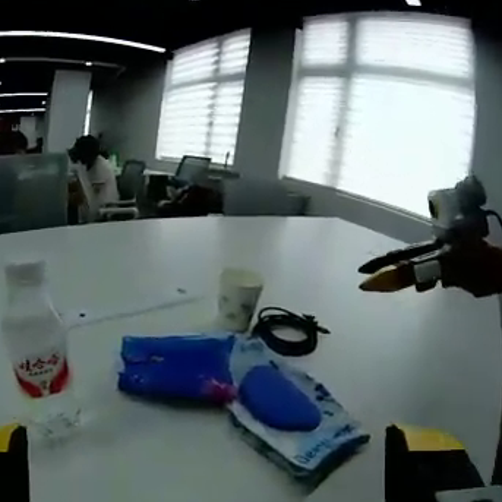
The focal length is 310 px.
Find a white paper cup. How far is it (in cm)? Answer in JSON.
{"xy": [231, 305], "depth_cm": 47.1}
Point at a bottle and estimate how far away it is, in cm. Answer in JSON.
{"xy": [34, 330], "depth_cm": 20.6}
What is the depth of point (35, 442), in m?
0.236
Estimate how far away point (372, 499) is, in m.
0.215
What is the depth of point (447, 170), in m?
1.629
